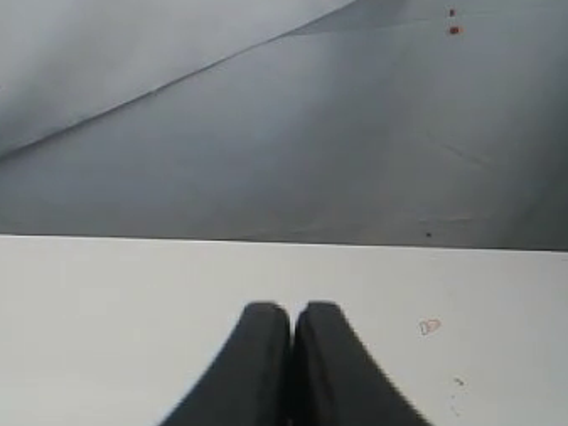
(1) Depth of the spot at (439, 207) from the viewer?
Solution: 35.5 inches.
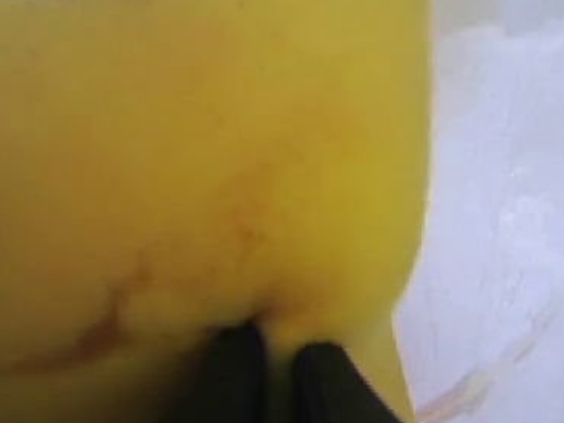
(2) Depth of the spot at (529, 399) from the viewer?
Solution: 6.6 inches.
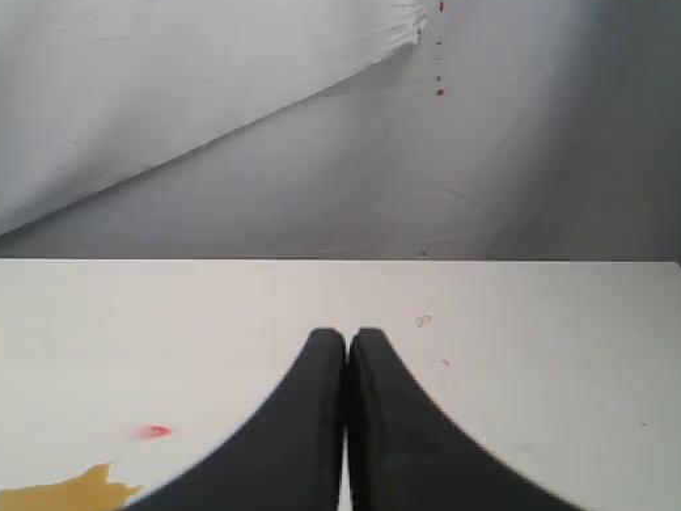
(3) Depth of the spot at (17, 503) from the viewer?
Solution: 15.9 inches.
